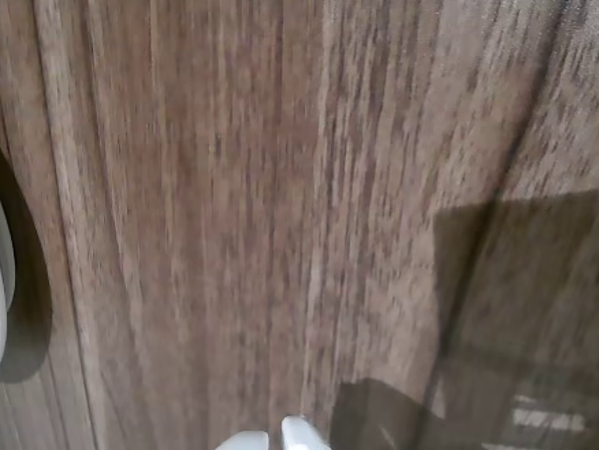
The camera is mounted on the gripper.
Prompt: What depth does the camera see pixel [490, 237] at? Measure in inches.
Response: Pixel [490, 237] sits about 4.2 in away.

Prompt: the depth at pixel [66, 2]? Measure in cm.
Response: 14.3 cm.

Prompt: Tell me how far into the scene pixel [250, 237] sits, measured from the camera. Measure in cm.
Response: That's 13.6 cm.

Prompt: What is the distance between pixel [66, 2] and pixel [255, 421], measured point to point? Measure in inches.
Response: It's about 5.9 in.

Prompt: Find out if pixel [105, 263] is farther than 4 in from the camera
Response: yes

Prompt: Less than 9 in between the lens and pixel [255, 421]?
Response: yes

